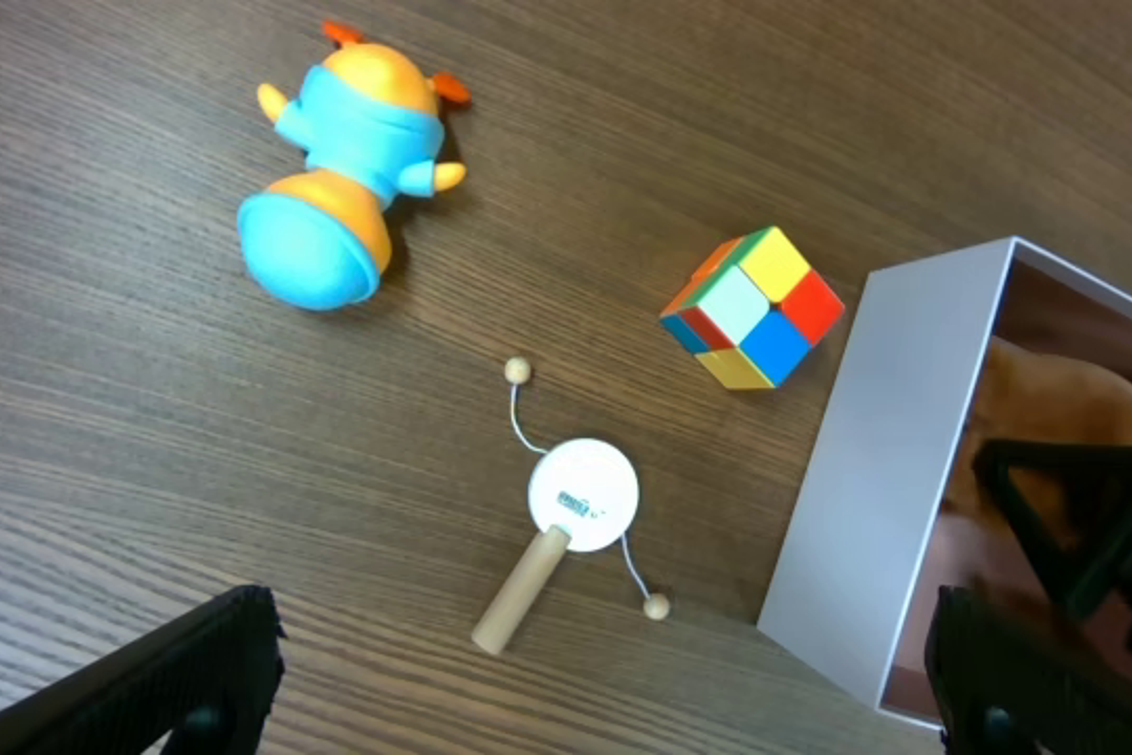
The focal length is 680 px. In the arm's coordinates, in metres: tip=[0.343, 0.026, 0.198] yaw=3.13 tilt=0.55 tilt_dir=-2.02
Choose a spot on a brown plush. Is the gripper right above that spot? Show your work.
Brown plush: pixel (1051, 399)
Where the gripper would land: (483, 468)
Offset right in the image ≈ 0.256 m
Offset up in the image ≈ 0.035 m
Image right, in the arm's axes = (cos(yaw), sin(yaw)) = (cos(3.13), sin(3.13)) = (-1.000, 0.012)
Image up, in the arm's axes = (-sin(yaw), cos(yaw)) = (-0.012, -1.000)
Move = offset right × image right + offset up × image up = 0.256 × (-1.000, 0.012) + 0.035 × (-0.012, -1.000) = (-0.256, -0.032) m
Target = tip + move = (0.343, 0.026) + (-0.256, -0.032) = (0.087, -0.006) m
Length of the move = √((-0.256)² + (-0.032)²) = 0.258 m
Lined up (within 0.02 m)? 0.258 ≥ 0.02, so no
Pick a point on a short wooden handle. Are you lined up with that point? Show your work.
Short wooden handle: pixel (533, 569)
Where the gripper would land: (483, 468)
Offset right in the image ≈ 0.021 m
Offset up in the image ≈ -0.042 m
Image right, in the arm's axes = (cos(yaw), sin(yaw)) = (cos(3.13), sin(3.13)) = (-1.000, 0.012)
Image up, in the arm's axes = (-sin(yaw), cos(yaw)) = (-0.012, -1.000)
Move = offset right × image right + offset up × image up = 0.021 × (-1.000, 0.012) + (-0.042) × (-0.012, -1.000) = (-0.020, 0.042) m
Target = tip + move = (0.343, 0.026) + (-0.020, 0.042) = (0.323, 0.068) m
Length of the move = √((-0.020)² + 0.042²) = 0.047 m
Lined up (within 0.02 m)? 0.047 ≥ 0.02, so no
